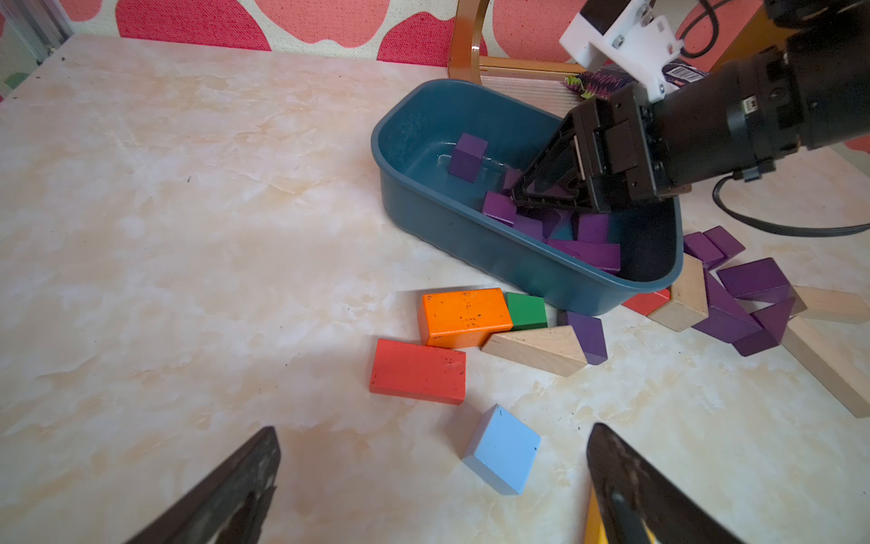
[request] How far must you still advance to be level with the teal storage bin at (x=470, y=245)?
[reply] 15.2 cm
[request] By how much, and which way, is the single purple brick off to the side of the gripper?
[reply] right by 11.8 cm
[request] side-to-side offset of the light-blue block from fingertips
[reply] right by 4.0 cm
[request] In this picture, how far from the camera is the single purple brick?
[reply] 22.6 cm
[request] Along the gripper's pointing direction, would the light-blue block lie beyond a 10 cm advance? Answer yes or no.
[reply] no
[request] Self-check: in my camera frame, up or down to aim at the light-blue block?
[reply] down
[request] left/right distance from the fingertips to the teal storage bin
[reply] right by 3.1 cm
